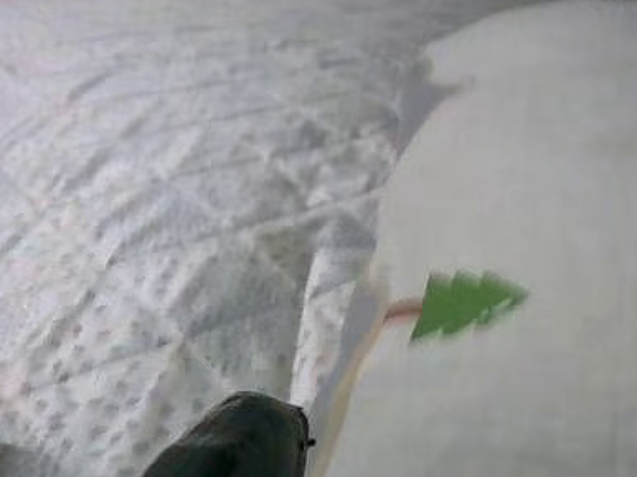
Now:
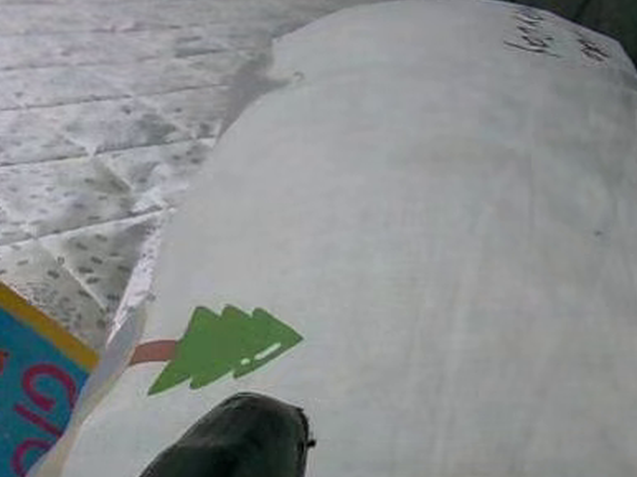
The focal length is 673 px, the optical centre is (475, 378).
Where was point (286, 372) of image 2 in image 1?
[519, 321]
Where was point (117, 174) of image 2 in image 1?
[289, 174]
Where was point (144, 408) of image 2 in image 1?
[409, 351]
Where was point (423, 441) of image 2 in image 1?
out of view
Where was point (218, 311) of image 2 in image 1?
[451, 273]
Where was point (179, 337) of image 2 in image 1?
[421, 295]
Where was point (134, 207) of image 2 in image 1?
[307, 202]
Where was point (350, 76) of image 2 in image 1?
[523, 77]
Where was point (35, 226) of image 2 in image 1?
[233, 221]
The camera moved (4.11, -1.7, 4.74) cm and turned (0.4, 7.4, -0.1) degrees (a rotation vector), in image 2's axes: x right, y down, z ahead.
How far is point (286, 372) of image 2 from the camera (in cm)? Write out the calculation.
In image 1: (519, 321)
Lens distortion: small
Without the rotation = (519, 321) rotated by (-0.4, -7.4, 0.1) degrees = (432, 326)
Parallax in x = 432 - 286 = 146 px
Pixels from centre = 432 - 475 = -43 px
Depth = (focal length * move right - pixels from centre * move ahead) / parallax = (673 * 4.11 - (-43) * 4.74) / 146 = (2766.03 - (-203.82)) / 146 = 2969.85 / 146 = 20.3 cm
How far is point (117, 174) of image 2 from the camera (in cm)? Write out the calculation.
In image 1: (289, 174)
Lens distortion: small
Without the rotation = (289, 174) rotated by (-0.4, -7.4, 0.1) degrees = (192, 169)
Parallax in x = 192 - 117 = 75 px
Pixels from centre = 192 - 475 = -283 px
Depth = (focal length * move right - pixels from centre * move ahead) / parallax = (673 * 4.11 - (-283) * 4.74) / 75 = (2766.03 - (-1341.42)) / 75 = 4107.45 / 75 = 54.8 cm
